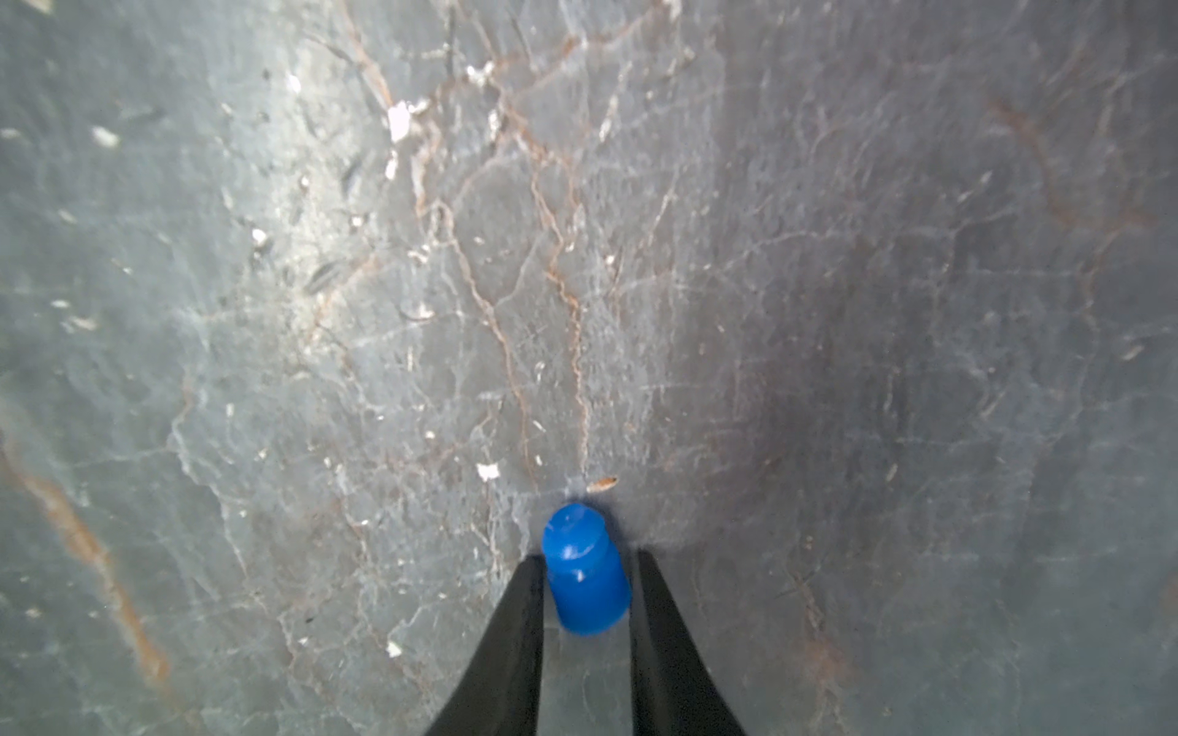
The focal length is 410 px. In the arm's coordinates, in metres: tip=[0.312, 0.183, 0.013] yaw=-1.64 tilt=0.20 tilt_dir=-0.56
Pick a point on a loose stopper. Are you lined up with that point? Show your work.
Loose stopper: pixel (585, 583)
Where the gripper would land: (582, 592)
Error right in the picture ≈ 0.001 m
Error up in the picture ≈ 0.007 m
Picture right, in the arm's axes = (cos(yaw), sin(yaw)) = (cos(-1.64), sin(-1.64)) = (-0.069, -0.998)
Picture up, in the arm's axes = (-sin(yaw), cos(yaw)) = (0.998, -0.069)
Move = error right × picture right + error up × picture up = 0.001 × (-0.069, -0.998) + 0.007 × (0.998, -0.069) = (0.007, -0.001) m
Target = tip + move = (0.312, 0.183) + (0.007, -0.001) = (0.319, 0.182) m
Length of the move = √(0.007² + (-0.001)²) = 0.007 m
Lined up (within 0.02 m)? 0.007 < 0.02, so yes
